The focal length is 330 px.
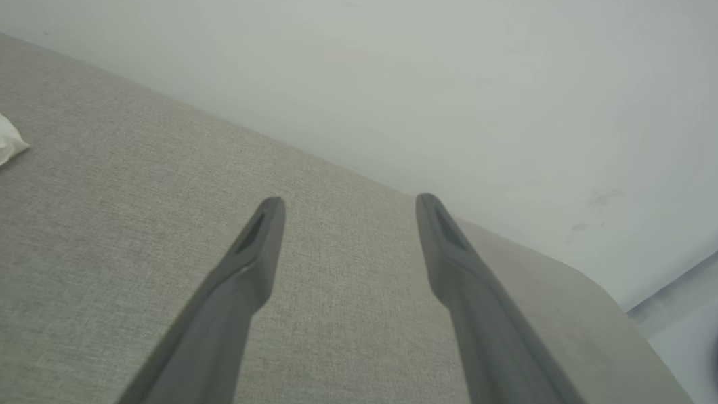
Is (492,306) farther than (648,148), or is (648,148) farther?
(648,148)

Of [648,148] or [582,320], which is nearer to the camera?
[582,320]

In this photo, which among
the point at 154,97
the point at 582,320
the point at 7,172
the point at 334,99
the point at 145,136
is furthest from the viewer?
the point at 334,99

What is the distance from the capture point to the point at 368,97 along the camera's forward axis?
56.2 cm

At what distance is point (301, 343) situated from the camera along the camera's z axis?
0.740ft

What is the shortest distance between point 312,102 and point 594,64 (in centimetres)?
50.8

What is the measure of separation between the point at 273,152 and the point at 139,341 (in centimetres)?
25.9

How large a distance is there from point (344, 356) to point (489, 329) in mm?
191

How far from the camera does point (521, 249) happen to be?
21.85 inches

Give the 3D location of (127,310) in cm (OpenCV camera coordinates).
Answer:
(-13.0, 6.1, 18.8)

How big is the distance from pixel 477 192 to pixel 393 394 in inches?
21.80

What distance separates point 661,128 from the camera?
0.656m

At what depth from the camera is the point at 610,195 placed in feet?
2.468

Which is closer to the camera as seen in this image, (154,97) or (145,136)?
(145,136)

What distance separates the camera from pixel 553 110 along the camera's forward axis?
0.611 m

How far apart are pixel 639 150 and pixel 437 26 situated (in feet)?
1.781

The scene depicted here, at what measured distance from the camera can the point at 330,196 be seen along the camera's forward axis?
37.4 cm

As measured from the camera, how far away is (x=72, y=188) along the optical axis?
0.224m

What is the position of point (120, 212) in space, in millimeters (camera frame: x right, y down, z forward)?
(-165, 7, 230)

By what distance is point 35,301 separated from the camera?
17.0 cm

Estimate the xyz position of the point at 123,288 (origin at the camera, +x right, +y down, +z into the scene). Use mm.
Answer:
(-137, 50, 195)

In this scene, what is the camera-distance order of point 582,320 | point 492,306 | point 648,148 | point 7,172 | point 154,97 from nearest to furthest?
point 492,306 < point 7,172 < point 154,97 < point 582,320 < point 648,148

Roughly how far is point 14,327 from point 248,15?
1.516 ft
